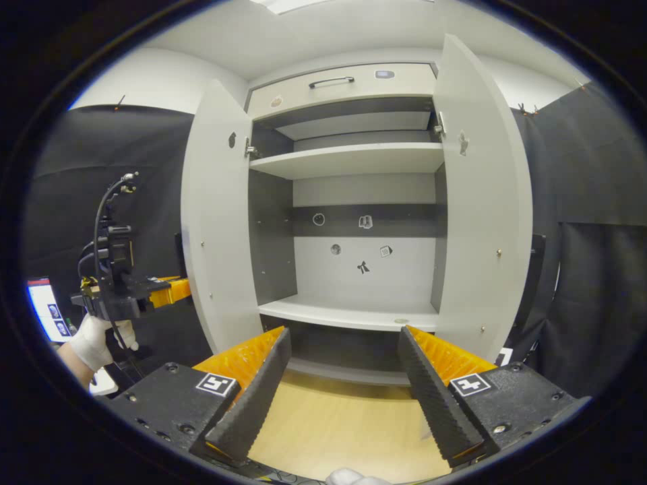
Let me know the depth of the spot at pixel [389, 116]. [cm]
The camera is 51.7 cm from the spot at pixel [389, 116].
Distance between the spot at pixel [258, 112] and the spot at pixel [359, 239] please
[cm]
I get 57.0 cm.
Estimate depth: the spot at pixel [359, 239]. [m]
The depth is 0.722 m.
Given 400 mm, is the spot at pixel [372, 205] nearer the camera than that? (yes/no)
no
